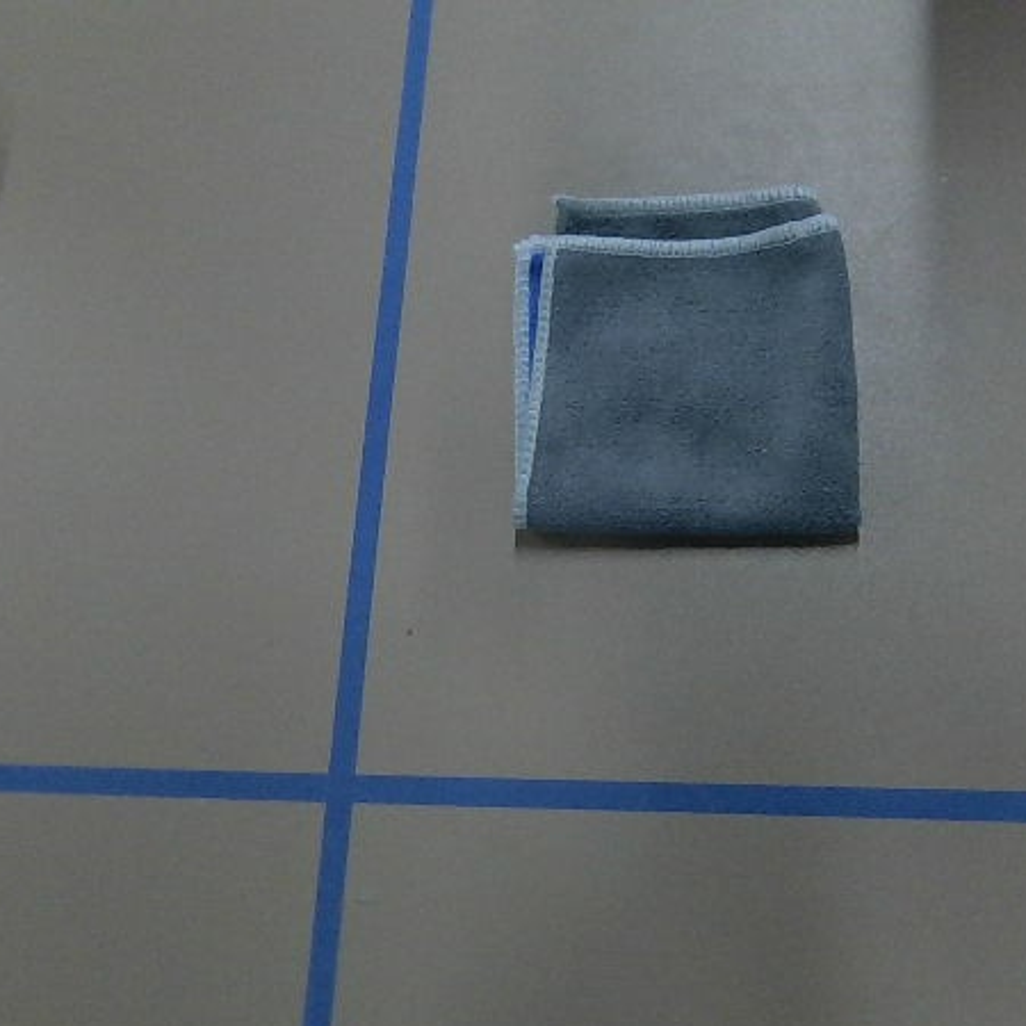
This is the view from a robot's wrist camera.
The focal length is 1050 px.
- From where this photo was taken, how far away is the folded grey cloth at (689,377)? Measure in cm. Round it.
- 39 cm.
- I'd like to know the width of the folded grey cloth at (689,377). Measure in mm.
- It's about 126 mm across.
